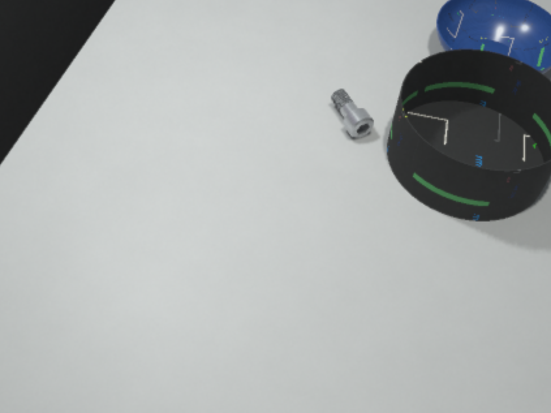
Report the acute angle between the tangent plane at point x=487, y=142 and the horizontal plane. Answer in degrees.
0
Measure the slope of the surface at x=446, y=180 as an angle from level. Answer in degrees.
90
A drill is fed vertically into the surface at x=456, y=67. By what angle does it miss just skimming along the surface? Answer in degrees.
0
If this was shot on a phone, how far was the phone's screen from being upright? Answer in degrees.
53
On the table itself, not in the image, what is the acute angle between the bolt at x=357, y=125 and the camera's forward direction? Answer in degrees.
30
